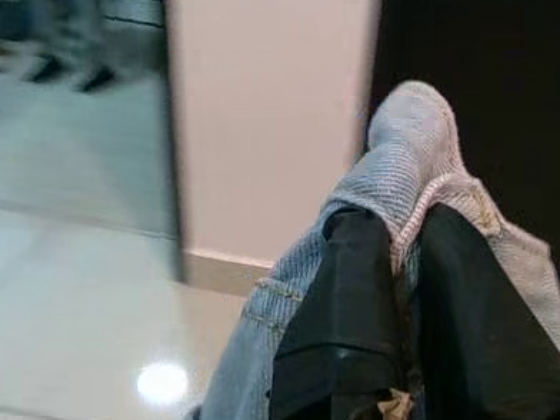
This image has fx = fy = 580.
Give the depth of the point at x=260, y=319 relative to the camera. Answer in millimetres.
The camera is 108 millimeters from the point at x=260, y=319.

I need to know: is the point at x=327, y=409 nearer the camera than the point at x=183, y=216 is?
yes

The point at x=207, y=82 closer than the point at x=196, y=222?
yes

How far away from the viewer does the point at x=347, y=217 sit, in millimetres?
I'd estimate 90 millimeters.

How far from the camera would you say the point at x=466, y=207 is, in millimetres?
Depth: 111 millimeters.

